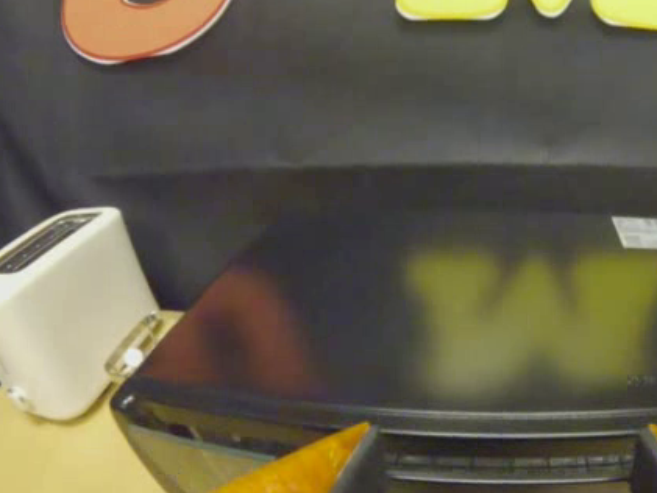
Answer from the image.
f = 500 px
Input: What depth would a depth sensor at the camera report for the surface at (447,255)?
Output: Its depth is about 269 millimetres.
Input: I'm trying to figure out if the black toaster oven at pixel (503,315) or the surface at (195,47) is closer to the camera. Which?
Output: Closer: the black toaster oven at pixel (503,315)
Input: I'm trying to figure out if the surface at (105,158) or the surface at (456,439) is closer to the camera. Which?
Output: That would be the surface at (456,439).
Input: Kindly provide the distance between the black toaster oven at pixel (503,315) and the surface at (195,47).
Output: Estimated: 487 millimetres.
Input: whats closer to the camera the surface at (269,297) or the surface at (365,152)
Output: The surface at (269,297) is closer to the camera.
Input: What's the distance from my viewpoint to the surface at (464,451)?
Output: Approximately 149 millimetres.
